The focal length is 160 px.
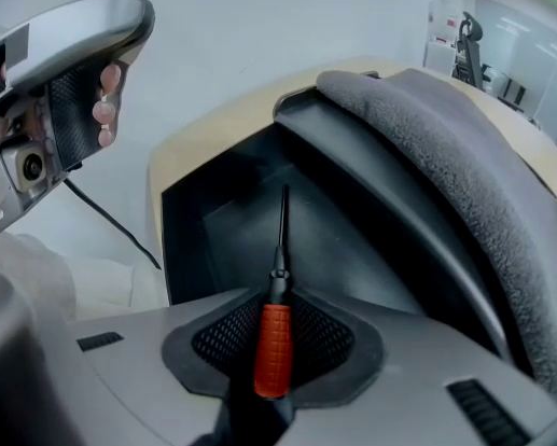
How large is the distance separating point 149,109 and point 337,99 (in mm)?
475

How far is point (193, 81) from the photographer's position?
313mm

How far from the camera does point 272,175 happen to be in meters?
0.167

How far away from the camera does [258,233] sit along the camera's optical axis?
146mm

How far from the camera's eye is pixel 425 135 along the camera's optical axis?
0.056 meters

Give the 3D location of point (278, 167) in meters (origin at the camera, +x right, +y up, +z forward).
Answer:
(0.000, 0.058, 0.164)

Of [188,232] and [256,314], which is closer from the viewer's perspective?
[256,314]

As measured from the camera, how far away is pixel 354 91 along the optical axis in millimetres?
84

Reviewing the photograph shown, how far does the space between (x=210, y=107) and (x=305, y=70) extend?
0.378 meters

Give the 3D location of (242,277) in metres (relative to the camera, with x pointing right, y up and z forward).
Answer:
(-0.030, -0.046, 0.134)

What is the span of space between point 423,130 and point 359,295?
4.33 inches

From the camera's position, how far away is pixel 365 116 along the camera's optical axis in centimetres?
8.5

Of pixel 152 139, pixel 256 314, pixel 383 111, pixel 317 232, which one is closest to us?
pixel 383 111

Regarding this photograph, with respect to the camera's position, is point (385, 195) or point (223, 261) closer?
point (385, 195)

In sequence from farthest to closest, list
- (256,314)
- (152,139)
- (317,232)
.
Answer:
(152,139), (317,232), (256,314)

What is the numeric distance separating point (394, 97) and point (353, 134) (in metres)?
0.035

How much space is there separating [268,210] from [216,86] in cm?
45.8

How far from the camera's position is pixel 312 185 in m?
0.150

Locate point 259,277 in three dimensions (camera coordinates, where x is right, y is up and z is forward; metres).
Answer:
(-0.016, -0.045, 0.131)

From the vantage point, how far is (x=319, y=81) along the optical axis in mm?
105

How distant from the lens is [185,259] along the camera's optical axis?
11.6 cm

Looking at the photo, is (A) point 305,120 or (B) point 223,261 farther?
(B) point 223,261
